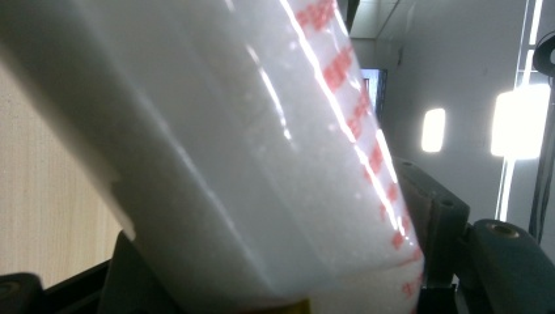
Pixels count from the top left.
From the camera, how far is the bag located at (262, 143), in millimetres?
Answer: 46 mm
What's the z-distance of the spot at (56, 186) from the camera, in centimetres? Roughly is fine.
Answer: 19 cm
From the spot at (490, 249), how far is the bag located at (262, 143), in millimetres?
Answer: 57 mm
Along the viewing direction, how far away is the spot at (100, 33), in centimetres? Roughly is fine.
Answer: 4 cm
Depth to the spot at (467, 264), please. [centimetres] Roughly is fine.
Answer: 7 cm
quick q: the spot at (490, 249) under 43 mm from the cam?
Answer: No
